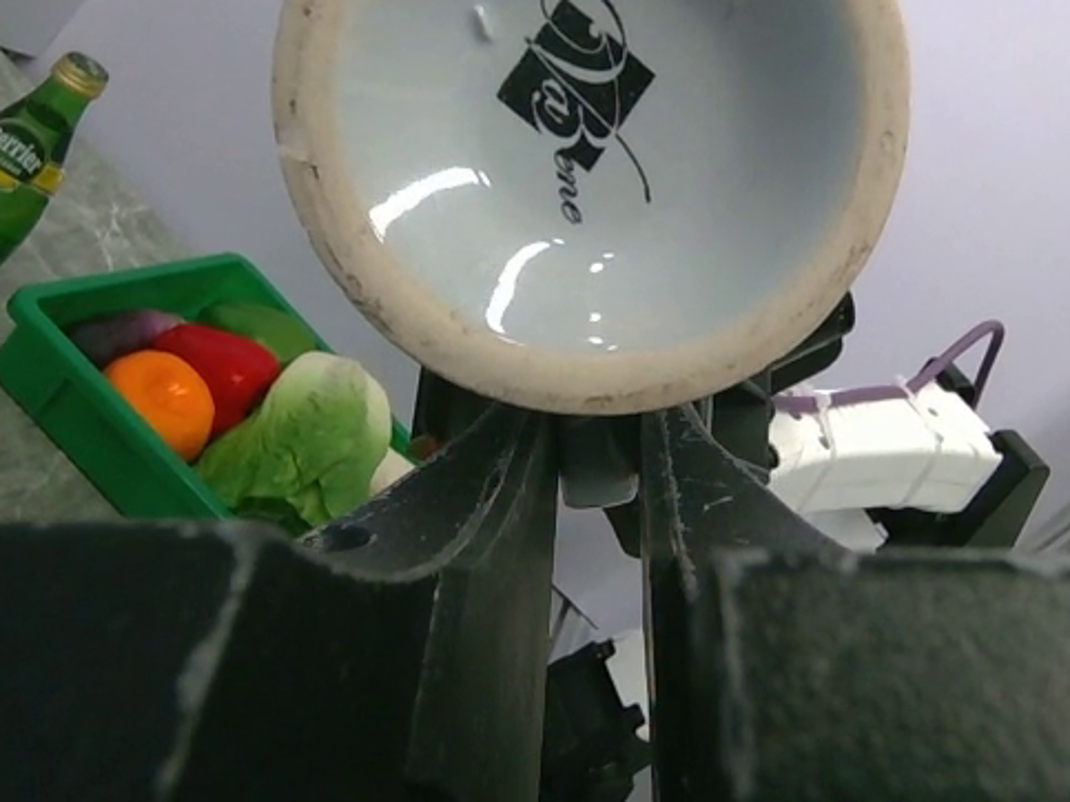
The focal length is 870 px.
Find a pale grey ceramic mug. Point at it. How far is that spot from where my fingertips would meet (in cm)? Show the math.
Where the fingertips would meet: at (604, 381), depth: about 14.9 cm
Pale grey ceramic mug: at (590, 56), depth: about 8.8 cm
Ahead = object depth - fingertip depth = 8.8 - 14.9 = -6.1 cm
Right of the fingertips: about 0.1 cm
Down from the fingertips: about -4.0 cm
Straight-line distance = sqrt(ahead^2 + right^2 + down^2) = sqrt((-6.1)^2 + 0.1^2 + (-4.0)^2) = 7.3 cm
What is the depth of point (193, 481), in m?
0.53
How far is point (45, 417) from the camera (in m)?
0.54
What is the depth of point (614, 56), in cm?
8.8
